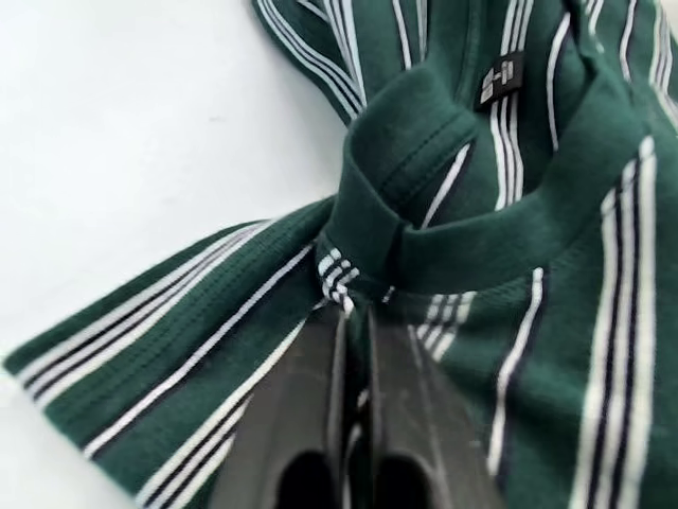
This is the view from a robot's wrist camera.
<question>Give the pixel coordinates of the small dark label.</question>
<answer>x=498, y=79</answer>
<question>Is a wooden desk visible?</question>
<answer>No</answer>
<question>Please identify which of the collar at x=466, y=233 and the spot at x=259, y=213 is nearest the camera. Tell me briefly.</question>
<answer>It's the collar at x=466, y=233.</answer>
